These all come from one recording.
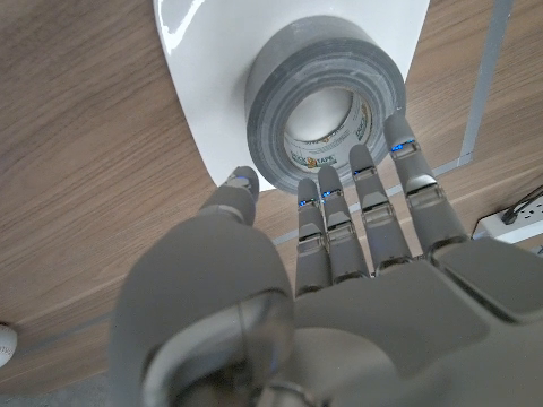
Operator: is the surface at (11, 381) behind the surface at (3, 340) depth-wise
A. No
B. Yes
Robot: B.
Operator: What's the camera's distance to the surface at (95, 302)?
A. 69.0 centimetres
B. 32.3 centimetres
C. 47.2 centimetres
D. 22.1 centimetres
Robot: C.
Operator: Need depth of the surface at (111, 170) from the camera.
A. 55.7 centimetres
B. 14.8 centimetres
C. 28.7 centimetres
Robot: C.
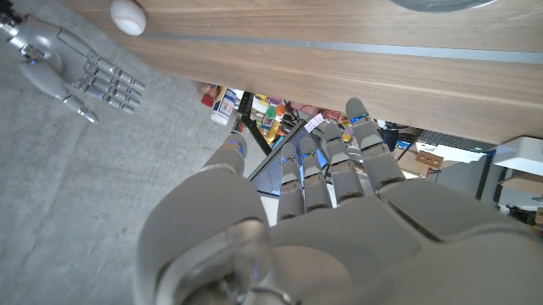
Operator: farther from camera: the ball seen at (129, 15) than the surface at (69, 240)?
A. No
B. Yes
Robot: A.
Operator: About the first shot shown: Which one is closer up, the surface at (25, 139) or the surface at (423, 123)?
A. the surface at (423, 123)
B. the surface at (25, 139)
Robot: B.
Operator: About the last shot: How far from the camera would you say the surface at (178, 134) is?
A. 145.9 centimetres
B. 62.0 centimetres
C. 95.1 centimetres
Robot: C.
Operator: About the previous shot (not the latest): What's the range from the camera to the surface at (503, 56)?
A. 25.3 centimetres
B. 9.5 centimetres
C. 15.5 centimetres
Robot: A.
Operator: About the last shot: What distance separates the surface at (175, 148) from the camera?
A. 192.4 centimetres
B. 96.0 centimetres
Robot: B.
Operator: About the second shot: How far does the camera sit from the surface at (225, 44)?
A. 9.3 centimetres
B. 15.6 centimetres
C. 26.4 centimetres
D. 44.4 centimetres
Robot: D.
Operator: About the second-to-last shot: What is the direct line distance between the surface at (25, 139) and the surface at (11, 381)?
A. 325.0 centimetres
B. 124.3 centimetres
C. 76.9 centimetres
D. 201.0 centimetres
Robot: C.
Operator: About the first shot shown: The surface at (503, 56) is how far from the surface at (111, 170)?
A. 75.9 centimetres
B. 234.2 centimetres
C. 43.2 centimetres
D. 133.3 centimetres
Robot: C.
